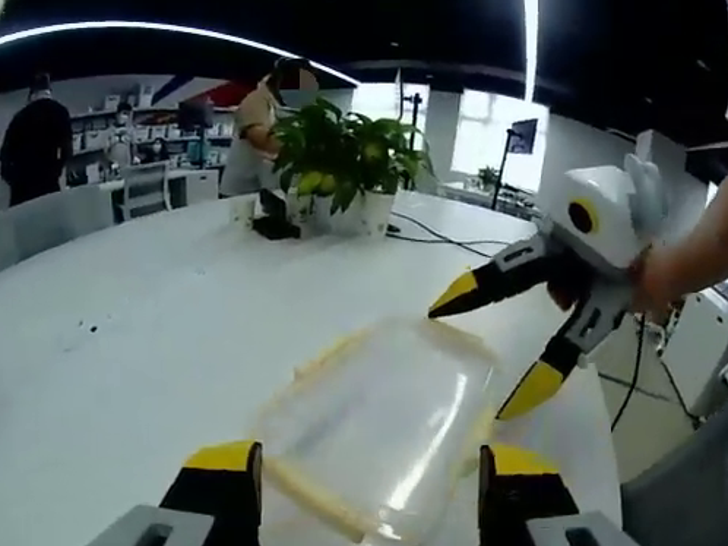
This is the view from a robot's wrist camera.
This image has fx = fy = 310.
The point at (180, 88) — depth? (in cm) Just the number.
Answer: 408.9
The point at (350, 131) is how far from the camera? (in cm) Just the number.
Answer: 63.8
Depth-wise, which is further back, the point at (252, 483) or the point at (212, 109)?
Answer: point at (212, 109)
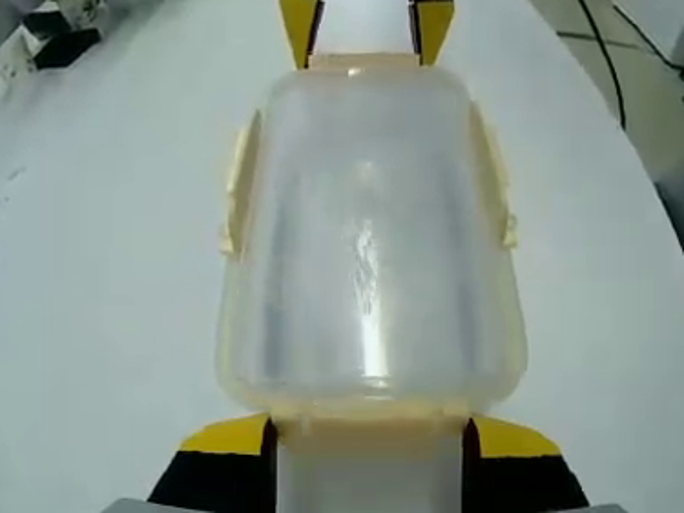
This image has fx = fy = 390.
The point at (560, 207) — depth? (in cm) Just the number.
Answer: 22.3
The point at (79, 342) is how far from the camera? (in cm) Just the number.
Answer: 21.0
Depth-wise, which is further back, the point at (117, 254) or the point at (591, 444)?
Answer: point at (117, 254)
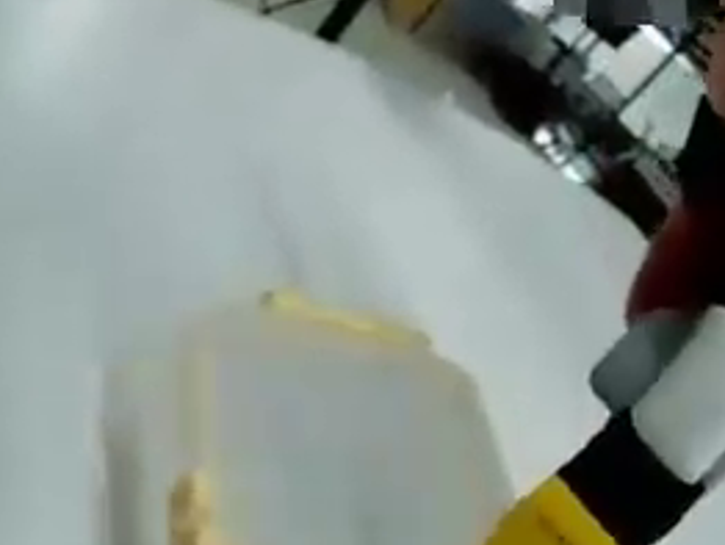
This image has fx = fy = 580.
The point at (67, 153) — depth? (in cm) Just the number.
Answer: 26.6
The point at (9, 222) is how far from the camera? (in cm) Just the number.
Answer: 21.6
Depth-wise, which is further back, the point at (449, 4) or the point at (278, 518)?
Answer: point at (449, 4)
